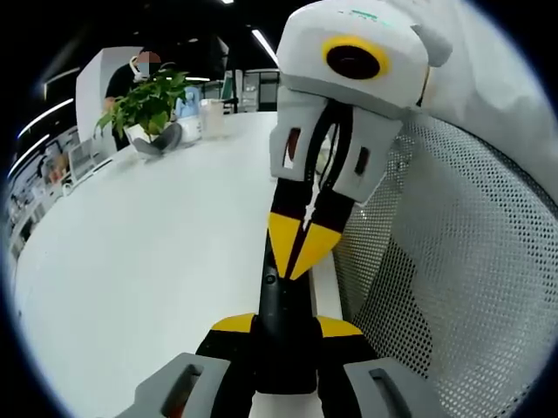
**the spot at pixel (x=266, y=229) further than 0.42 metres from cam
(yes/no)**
no

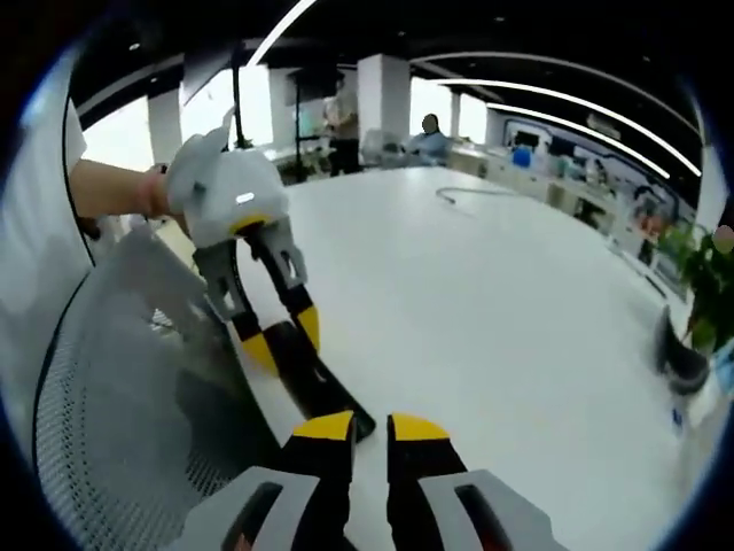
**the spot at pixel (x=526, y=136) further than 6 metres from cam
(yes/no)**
no

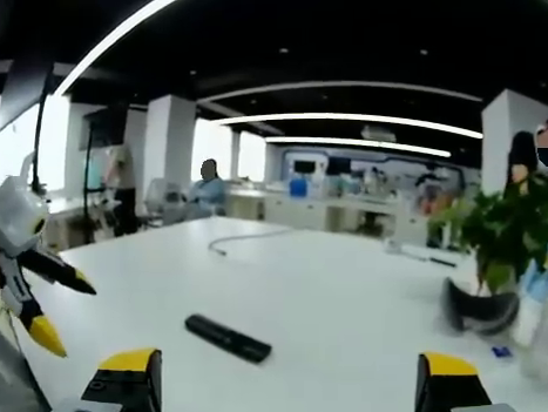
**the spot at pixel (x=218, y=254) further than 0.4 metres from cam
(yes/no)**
yes

